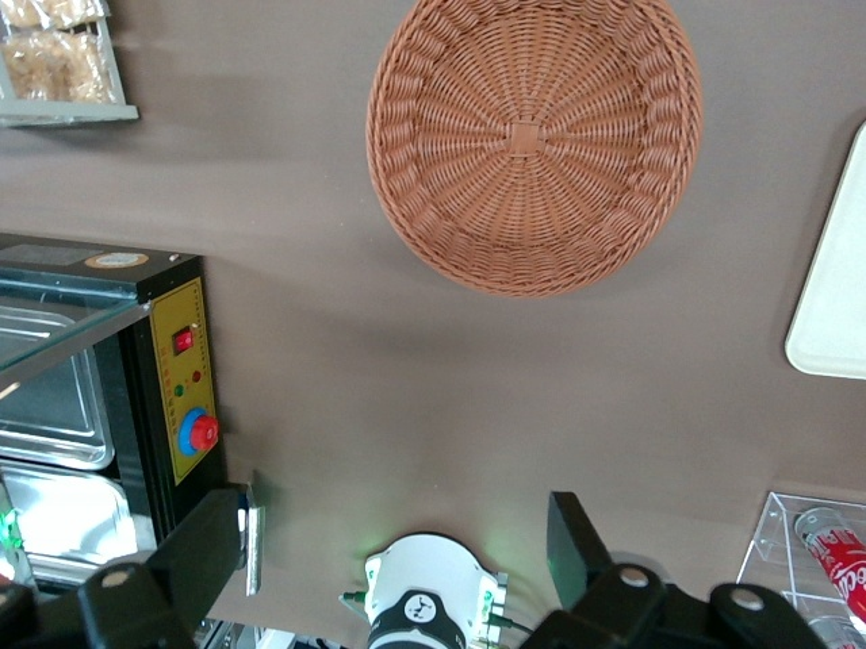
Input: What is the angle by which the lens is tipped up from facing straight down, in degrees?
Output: 24 degrees
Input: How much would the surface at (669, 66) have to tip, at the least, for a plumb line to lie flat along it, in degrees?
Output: 28 degrees
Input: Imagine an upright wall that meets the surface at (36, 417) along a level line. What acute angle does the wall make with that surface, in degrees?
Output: 88 degrees
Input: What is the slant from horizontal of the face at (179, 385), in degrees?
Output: 89 degrees
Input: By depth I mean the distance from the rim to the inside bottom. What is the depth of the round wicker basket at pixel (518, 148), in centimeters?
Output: 4.2 centimetres
